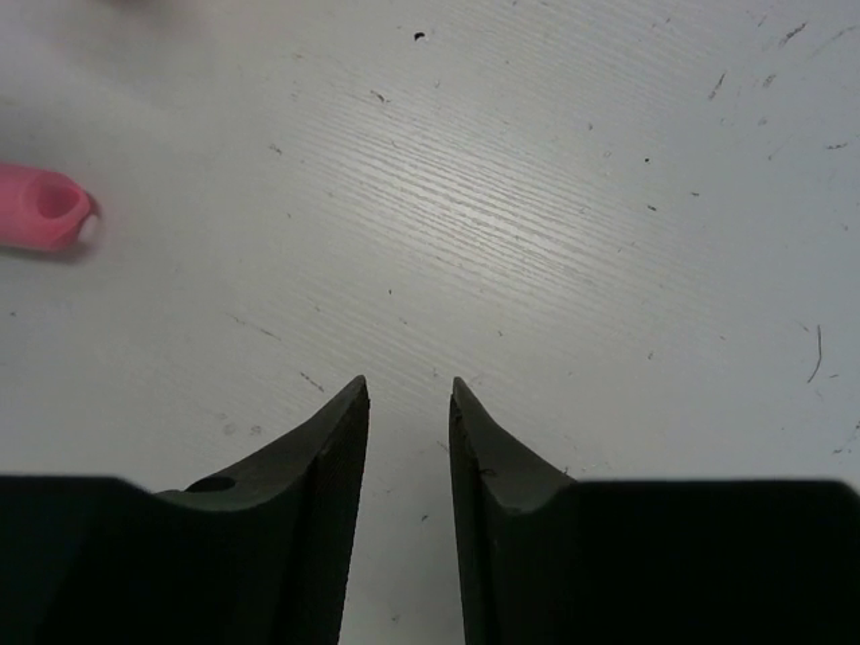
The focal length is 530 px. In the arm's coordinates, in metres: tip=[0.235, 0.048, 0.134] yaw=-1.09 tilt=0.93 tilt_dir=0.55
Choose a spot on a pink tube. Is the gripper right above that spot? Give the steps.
Pink tube: at (46, 208)
Spot straight below the gripper: (440, 371)
Gap right in the image ≈ -0.199 m
Gap up in the image ≈ 0.080 m
Image right, in the arm's axes = (cos(yaw), sin(yaw)) = (cos(-1.09), sin(-1.09)) = (0.462, -0.887)
Image up, in the arm's axes = (-sin(yaw), cos(yaw)) = (0.887, 0.462)
Move = gap right * image right + gap up * image up = -0.199 * (0.462, -0.887) + 0.080 * (0.887, 0.462) = (-0.021, 0.213) m
New position = tip + move = (0.235, 0.048) + (-0.021, 0.213) = (0.214, 0.261) m
Distance to move = sqrt((-0.021)^2 + 0.213^2) = 0.214 m
Lined up (within 0.02 m)? 0.214 >= 0.02, so no
